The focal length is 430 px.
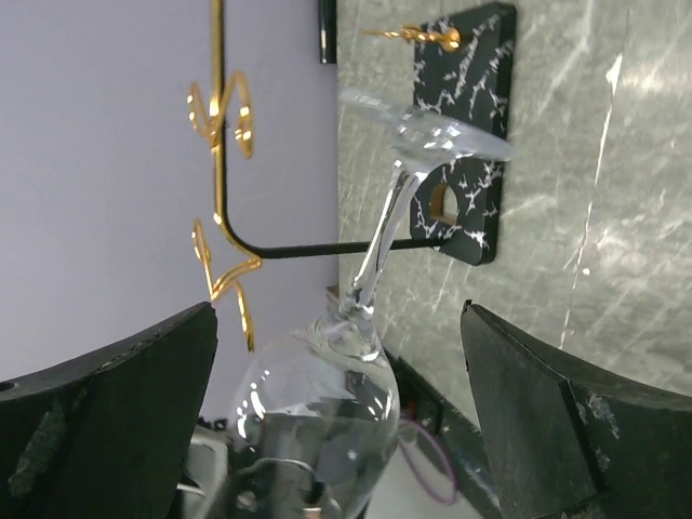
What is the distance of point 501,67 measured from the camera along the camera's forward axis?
406 mm

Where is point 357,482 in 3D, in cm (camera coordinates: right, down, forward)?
(0.2, 10.2, 19.2)

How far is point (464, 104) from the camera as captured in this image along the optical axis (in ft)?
1.48

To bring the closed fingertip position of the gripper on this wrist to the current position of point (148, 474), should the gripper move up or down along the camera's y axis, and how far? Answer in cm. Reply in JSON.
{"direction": "down", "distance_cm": 3.2}

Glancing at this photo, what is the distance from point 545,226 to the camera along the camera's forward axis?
0.41 m

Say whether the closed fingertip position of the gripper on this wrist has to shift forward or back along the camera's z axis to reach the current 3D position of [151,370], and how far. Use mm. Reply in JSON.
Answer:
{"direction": "back", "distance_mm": 50}

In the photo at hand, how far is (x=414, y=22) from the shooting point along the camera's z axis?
531 mm

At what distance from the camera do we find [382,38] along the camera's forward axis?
1.966 feet

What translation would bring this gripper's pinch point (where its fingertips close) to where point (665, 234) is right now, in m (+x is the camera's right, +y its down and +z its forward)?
(0.237, -0.036, 0.163)

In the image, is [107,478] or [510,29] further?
[510,29]

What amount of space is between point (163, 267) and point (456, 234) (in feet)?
1.72

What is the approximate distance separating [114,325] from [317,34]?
62.5cm

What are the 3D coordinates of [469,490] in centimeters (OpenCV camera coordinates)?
(15.7, 31.6, 57.1)

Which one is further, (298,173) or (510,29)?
(298,173)

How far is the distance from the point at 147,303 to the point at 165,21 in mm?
464

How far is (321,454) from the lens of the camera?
0.18 meters

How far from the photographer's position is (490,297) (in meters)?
0.49

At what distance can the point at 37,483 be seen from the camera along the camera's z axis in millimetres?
67

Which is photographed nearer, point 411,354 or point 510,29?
point 510,29

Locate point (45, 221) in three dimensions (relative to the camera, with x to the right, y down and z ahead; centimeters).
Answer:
(-47.3, -5.5, 64.6)

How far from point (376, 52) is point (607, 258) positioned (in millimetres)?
439

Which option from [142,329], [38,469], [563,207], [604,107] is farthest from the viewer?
[142,329]

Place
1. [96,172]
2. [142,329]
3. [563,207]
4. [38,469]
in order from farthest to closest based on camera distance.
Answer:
[142,329] → [96,172] → [563,207] → [38,469]

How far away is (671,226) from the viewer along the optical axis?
307 mm

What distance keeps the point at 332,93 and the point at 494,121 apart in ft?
1.45

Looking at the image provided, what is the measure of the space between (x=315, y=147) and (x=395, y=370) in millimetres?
431

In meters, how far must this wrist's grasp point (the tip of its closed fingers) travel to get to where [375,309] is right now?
0.61
